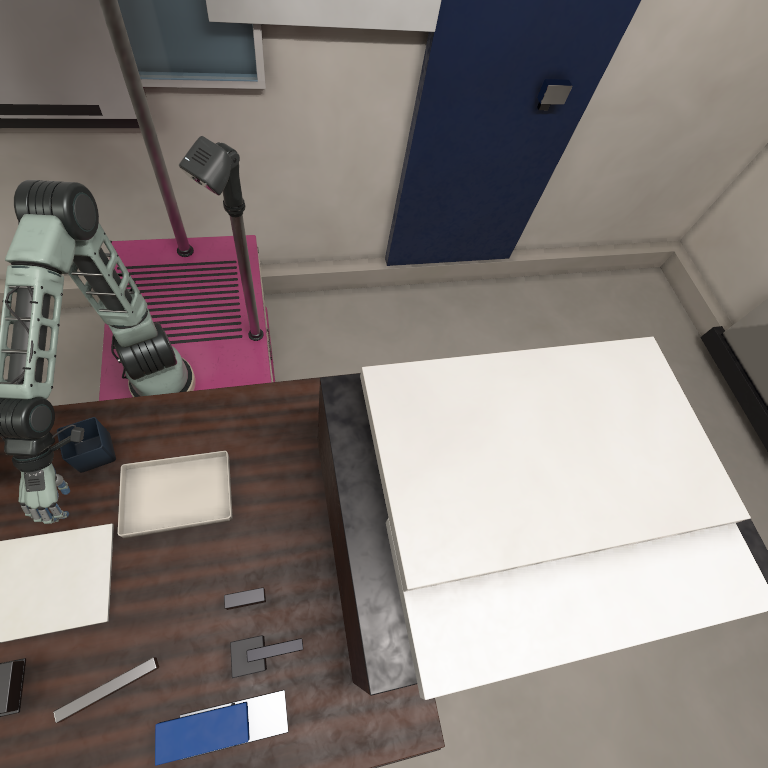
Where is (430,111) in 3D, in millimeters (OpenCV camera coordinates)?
(175, -1023, 1825)

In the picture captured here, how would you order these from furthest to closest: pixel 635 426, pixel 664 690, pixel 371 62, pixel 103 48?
pixel 664 690, pixel 371 62, pixel 103 48, pixel 635 426

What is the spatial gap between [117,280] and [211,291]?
23.57 inches

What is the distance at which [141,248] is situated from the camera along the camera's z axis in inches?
70.30

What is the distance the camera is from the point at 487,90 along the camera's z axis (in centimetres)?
179.7

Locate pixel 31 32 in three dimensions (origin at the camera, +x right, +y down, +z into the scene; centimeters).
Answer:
(-98.9, -98.6, 136.5)

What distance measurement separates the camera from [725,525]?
38.54 inches

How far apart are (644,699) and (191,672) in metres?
1.718

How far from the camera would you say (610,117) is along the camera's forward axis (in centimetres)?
208.0

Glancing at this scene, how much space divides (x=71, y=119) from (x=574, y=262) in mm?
2456

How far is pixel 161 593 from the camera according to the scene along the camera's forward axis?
44.84 inches

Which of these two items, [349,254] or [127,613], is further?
[349,254]

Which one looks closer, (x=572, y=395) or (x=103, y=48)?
(x=572, y=395)

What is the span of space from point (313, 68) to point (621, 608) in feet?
5.937

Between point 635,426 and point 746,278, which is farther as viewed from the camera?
point 746,278

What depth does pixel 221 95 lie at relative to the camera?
66.27 inches

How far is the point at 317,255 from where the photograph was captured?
2.460m

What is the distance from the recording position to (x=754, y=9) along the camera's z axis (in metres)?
1.789

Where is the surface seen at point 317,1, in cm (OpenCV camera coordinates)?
(-19.7, -113.1, 143.8)

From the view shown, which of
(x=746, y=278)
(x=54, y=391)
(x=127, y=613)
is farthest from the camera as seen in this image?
(x=746, y=278)

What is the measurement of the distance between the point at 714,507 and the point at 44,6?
2.048 m

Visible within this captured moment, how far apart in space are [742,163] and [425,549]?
109.94 inches

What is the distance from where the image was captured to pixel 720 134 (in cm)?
228.5
